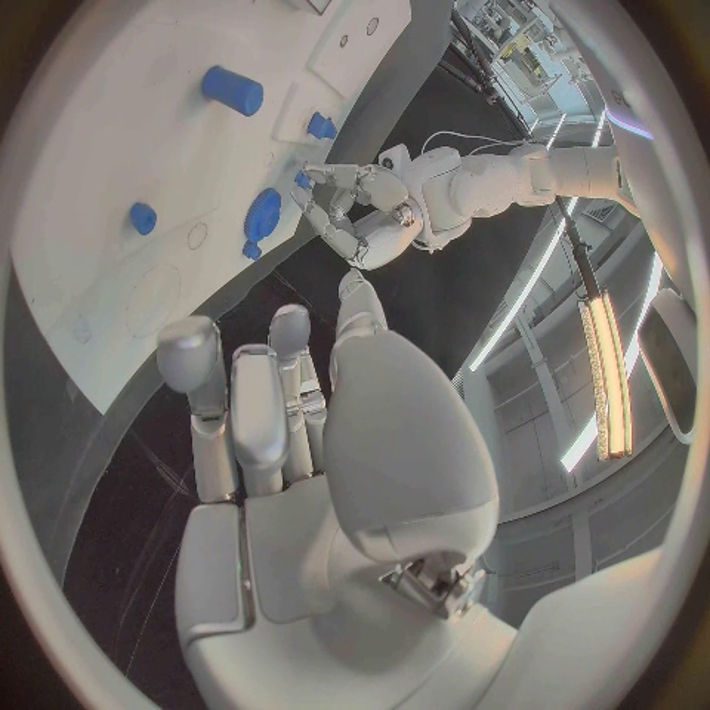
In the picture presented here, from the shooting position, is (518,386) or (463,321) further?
(518,386)

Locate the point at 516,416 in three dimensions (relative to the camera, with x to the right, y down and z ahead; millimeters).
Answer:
(2234, 658, 2051)

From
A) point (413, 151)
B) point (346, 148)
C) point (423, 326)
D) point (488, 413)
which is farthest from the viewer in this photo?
point (488, 413)

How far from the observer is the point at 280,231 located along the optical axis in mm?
324

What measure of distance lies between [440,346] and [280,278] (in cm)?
93.2

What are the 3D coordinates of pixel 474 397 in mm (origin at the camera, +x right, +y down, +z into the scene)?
(1440, 392, 2014)

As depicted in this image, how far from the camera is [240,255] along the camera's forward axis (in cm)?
24.2

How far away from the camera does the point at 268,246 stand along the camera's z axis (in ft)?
1.031

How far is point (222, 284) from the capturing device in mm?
241

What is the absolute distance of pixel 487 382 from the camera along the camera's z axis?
247.2 centimetres

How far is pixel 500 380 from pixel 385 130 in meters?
3.023

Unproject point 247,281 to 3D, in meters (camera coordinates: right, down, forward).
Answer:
(-0.176, -0.102, 0.317)

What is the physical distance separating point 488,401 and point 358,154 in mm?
2724

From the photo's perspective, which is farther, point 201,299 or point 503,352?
point 503,352

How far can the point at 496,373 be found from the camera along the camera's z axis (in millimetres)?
2535

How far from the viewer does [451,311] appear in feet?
3.269

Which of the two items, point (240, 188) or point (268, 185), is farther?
point (268, 185)

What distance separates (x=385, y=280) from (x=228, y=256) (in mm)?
832

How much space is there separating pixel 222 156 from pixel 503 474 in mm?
2799

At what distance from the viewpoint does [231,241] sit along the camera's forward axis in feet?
0.674

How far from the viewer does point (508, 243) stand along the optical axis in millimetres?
724

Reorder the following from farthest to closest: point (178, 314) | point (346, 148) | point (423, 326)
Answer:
point (423, 326) > point (346, 148) > point (178, 314)

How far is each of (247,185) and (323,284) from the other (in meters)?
0.731
